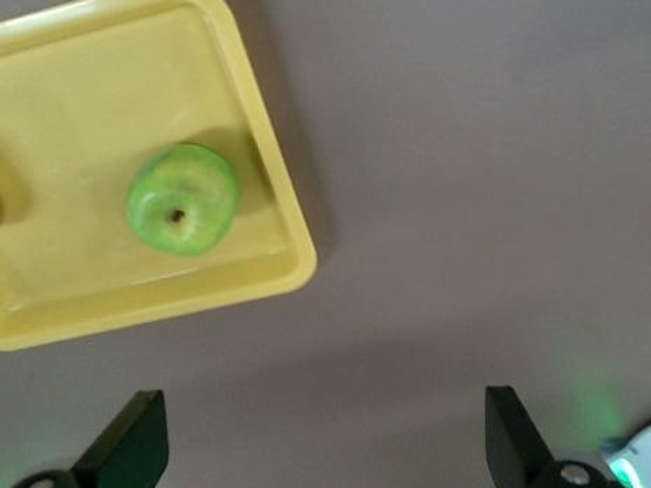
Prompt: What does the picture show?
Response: A green apple sits in a yellow tray on a plain greyish surface, with two dark gripper fingers at the bottom edge.

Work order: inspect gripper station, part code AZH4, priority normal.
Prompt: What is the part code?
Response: AZH4

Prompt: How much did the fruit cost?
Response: Can't tell from the photo.

Prompt: How broad is the apple at (183, 201)? (in inches) Format: JSON
Response: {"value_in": 2.8}

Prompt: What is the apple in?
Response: A yellow tray.

